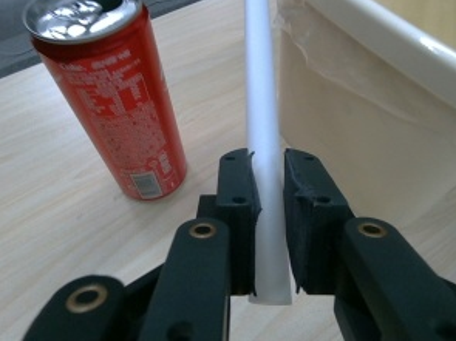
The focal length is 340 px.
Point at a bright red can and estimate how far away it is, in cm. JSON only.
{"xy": [110, 93], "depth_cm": 16.6}
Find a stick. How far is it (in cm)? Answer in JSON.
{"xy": [263, 116], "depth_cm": 12.5}
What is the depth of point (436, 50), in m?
0.130
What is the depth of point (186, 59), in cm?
36.0
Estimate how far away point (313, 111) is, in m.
0.229
